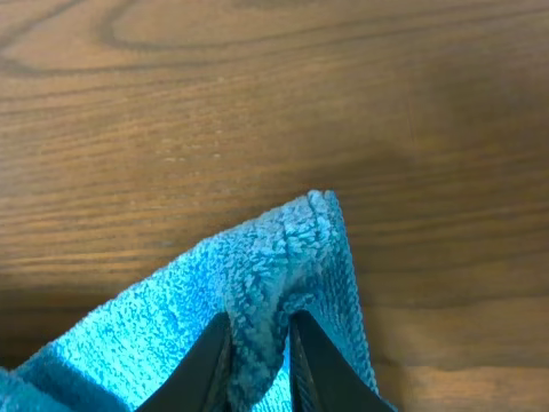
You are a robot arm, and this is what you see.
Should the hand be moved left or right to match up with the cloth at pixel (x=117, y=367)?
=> left
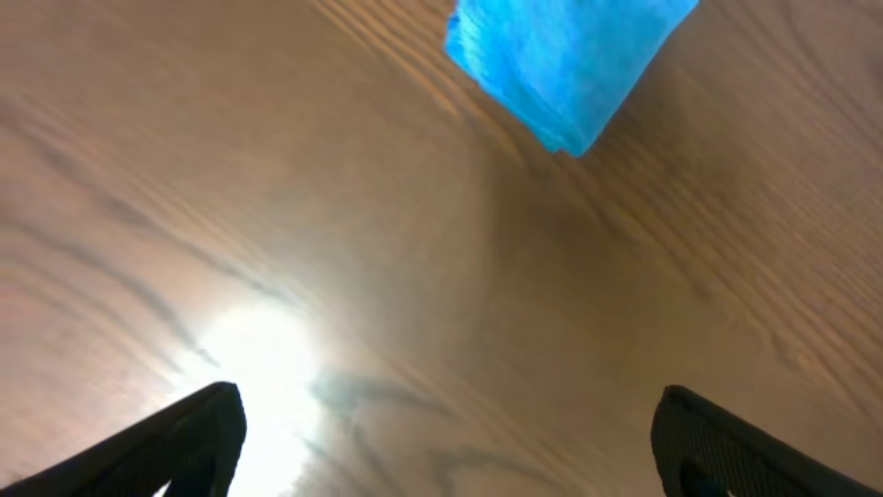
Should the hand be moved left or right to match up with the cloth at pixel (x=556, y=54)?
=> right
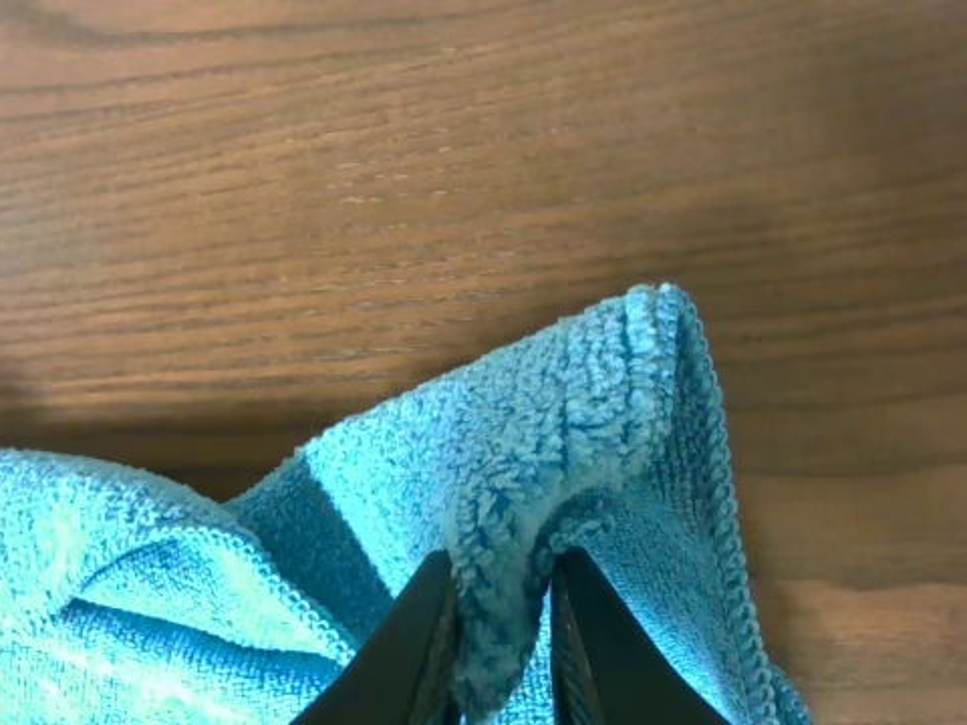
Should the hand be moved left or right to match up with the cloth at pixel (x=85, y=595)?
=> left
